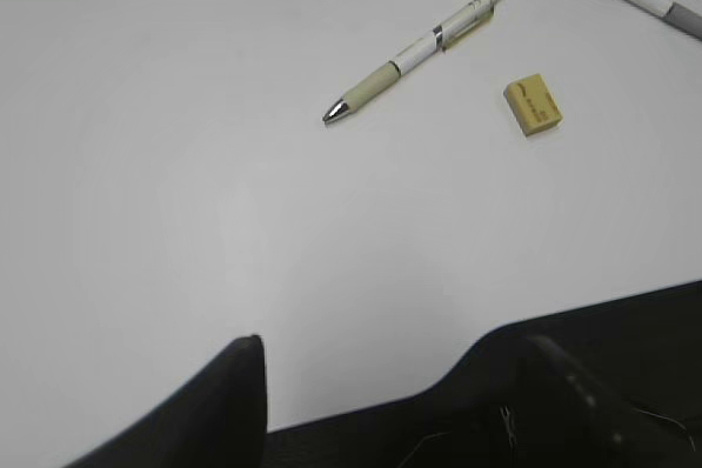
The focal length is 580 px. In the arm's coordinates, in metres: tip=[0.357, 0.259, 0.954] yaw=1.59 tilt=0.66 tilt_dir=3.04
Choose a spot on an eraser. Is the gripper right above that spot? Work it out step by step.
Eraser: at (532, 102)
Where the gripper would land: (350, 391)
Gap right in the image ≈ 0.103 m
Gap up in the image ≈ 0.164 m
Image right, in the arm's axes = (cos(yaw), sin(yaw)) = (cos(1.59), sin(1.59)) = (-0.019, 1.000)
Image up, in the arm's axes = (-sin(yaw), cos(yaw)) = (-1.000, -0.019)
Move = gap right × image right + gap up × image up = 0.103 × (-0.019, 1.000) + 0.164 × (-1.000, -0.019) = (-0.166, 0.100) m
Goal = tip + move = (0.357, 0.259) + (-0.166, 0.100) = (0.191, 0.359) m
Length of the move = √((-0.166)² + 0.100²) = 0.194 m
Lined up (within 0.02 m)? 0.194 ≥ 0.02, so no
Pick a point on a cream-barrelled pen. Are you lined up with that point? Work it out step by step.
Cream-barrelled pen: at (479, 9)
Where the gripper would land: (350, 391)
Gap right in the image ≈ 0.075 m
Gap up in the image ≈ 0.228 m
Image right, in the arm's axes = (cos(yaw), sin(yaw)) = (cos(1.59), sin(1.59)) = (-0.019, 1.000)
Image up, in the arm's axes = (-sin(yaw), cos(yaw)) = (-1.000, -0.019)
Move = gap right × image right + gap up × image up = 0.075 × (-0.019, 1.000) + 0.228 × (-1.000, -0.019) = (-0.229, 0.071) m
Goal = tip + move = (0.357, 0.259) + (-0.229, 0.071) = (0.128, 0.330) m
Length of the move = √((-0.229)² + 0.071²) = 0.240 m
Lined up (within 0.02 m)? 0.240 ≥ 0.02, so no
